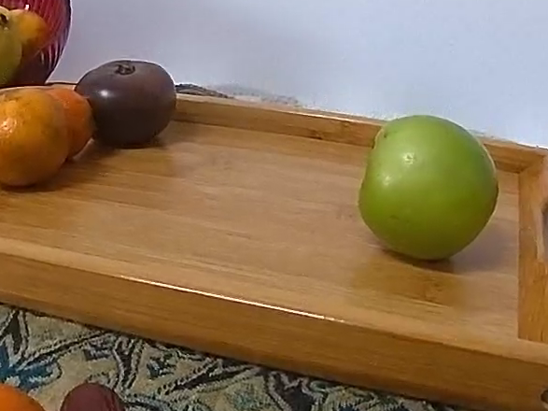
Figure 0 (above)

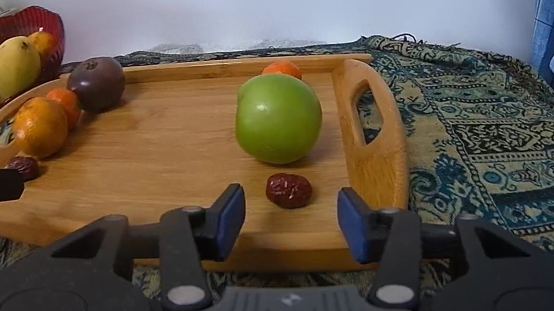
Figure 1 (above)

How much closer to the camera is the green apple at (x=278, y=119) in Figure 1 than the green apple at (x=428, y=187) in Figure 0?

53 mm

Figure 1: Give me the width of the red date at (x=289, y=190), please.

27 mm

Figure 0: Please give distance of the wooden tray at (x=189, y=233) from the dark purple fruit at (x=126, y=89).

144 mm

